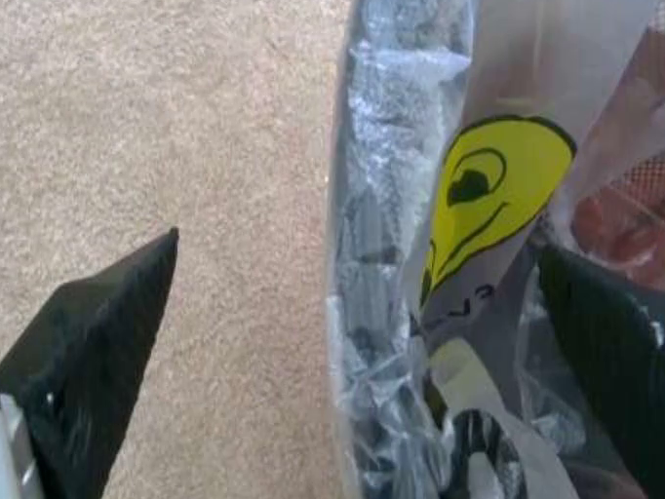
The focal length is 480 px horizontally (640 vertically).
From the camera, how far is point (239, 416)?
1.046 ft

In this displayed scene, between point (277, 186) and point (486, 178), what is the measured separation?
203 millimetres

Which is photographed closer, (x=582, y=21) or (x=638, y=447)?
(x=638, y=447)

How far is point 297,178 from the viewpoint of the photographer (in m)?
0.345

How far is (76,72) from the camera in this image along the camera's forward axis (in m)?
0.350

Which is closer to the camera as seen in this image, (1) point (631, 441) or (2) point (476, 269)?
(1) point (631, 441)

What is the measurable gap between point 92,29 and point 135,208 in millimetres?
114

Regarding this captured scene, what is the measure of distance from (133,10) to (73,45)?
49mm

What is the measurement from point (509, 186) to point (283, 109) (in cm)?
22.1

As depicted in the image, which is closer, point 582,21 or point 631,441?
point 631,441

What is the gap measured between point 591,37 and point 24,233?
34.9cm

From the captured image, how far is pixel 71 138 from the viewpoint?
1.118 ft

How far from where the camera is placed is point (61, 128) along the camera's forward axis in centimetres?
34.2

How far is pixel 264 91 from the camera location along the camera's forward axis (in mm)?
356

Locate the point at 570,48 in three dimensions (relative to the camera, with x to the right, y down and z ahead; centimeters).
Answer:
(6.6, -4.2, 13.2)

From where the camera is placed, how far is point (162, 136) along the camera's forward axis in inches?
13.59

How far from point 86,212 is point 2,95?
97 mm

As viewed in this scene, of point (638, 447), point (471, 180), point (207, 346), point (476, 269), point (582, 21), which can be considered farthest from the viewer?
point (207, 346)

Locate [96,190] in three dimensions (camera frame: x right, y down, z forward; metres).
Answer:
(-0.169, -0.032, 0.335)

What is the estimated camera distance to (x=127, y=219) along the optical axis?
333 mm

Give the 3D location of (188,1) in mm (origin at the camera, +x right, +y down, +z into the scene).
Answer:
(-111, -144, 366)

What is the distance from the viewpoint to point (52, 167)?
336 millimetres

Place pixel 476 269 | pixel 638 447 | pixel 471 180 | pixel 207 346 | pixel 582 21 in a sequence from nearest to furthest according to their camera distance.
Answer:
pixel 638 447, pixel 582 21, pixel 471 180, pixel 476 269, pixel 207 346
